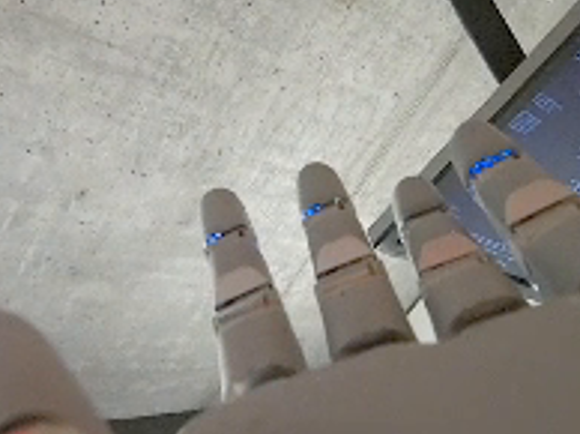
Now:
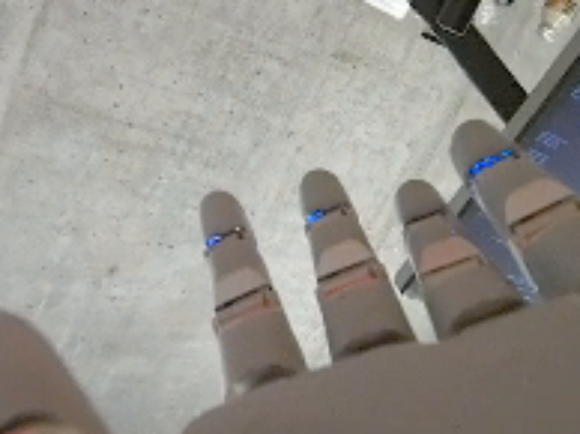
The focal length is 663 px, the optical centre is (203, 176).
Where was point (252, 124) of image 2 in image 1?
[238, 57]
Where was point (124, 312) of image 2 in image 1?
[91, 237]
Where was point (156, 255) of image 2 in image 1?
[128, 183]
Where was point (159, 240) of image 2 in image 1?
[133, 168]
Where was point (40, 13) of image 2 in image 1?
out of view
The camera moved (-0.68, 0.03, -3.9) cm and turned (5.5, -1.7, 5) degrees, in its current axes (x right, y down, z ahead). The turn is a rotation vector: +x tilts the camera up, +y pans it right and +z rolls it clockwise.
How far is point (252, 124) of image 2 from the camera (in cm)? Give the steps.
Same point in image 1: (238, 57)
Lens distortion: small, but non-square pixels can throw off triangulation
Estimated depth ≈ 138.7 cm
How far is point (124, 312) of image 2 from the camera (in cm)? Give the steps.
Same point in image 1: (91, 237)
Lens distortion: small, but non-square pixels can throw off triangulation
Estimated depth ≈ 145.5 cm
